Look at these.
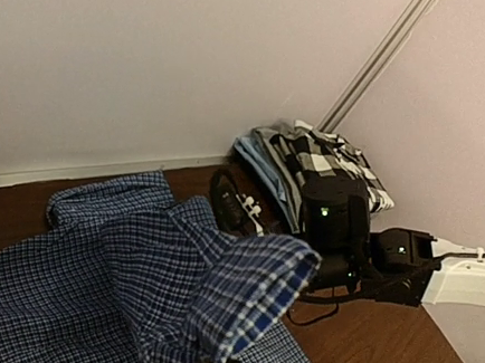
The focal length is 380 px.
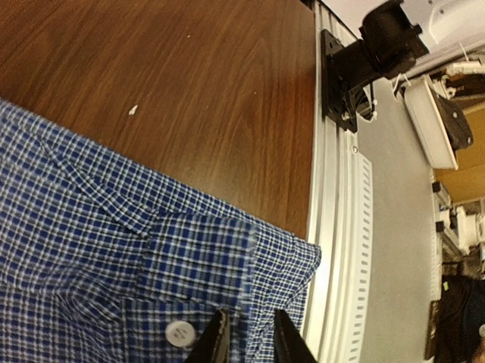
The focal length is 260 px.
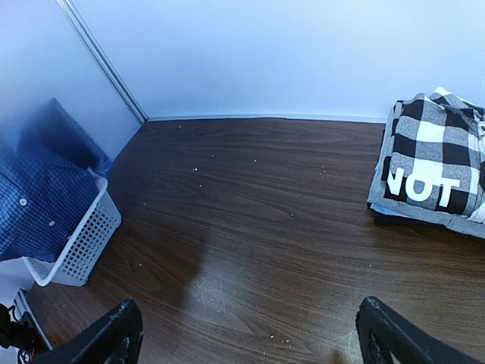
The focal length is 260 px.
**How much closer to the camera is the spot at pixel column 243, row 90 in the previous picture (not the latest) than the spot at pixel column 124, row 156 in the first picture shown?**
35.4 centimeters

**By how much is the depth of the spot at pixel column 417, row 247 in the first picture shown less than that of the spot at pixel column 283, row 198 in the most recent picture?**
5.8 centimeters

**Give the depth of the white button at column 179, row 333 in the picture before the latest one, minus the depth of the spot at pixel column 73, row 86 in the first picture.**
-31.5 centimeters

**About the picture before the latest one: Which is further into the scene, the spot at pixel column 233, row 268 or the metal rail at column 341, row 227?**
the metal rail at column 341, row 227

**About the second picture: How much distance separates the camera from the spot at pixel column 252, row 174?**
21.6 centimeters

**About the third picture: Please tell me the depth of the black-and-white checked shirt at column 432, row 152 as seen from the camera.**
26.6 centimeters

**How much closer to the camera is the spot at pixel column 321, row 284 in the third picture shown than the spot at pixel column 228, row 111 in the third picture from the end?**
34.0 centimeters

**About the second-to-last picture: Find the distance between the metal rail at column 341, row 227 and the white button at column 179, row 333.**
21.7 centimeters

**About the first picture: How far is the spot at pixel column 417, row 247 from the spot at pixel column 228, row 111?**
40.6 centimeters

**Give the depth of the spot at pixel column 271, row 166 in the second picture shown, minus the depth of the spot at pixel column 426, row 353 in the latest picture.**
18.3 centimeters

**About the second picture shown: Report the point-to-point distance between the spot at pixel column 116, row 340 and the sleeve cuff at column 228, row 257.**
8.4 centimeters

